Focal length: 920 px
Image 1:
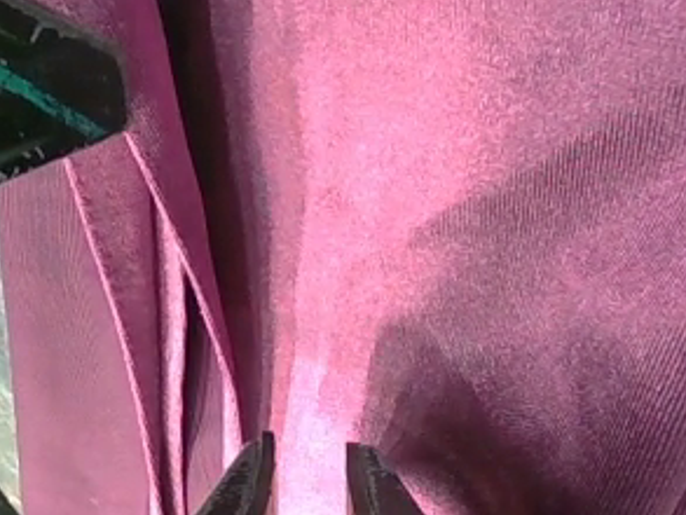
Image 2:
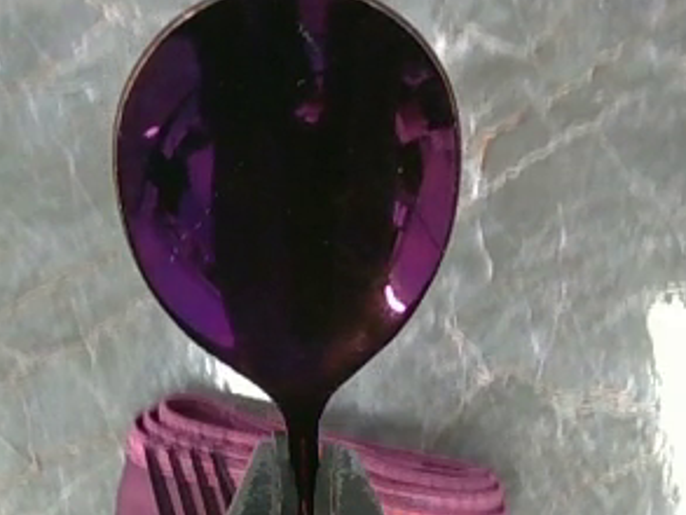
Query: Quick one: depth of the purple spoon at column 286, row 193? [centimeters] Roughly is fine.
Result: 12
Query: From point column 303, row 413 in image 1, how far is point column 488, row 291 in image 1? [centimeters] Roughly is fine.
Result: 5
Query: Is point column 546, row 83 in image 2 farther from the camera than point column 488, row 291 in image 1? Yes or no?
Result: yes
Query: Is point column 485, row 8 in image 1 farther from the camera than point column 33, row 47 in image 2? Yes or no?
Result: no
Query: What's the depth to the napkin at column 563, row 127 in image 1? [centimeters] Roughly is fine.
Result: 11
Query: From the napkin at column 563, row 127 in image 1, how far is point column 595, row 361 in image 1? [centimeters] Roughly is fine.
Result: 3
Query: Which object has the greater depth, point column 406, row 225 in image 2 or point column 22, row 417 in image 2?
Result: point column 22, row 417 in image 2
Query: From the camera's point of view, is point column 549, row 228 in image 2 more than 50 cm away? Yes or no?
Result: no
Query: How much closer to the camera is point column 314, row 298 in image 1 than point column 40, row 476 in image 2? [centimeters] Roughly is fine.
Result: 8
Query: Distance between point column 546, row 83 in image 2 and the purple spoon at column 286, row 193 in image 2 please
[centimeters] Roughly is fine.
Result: 11
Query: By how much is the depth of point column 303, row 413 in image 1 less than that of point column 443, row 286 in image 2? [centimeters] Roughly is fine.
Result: 5
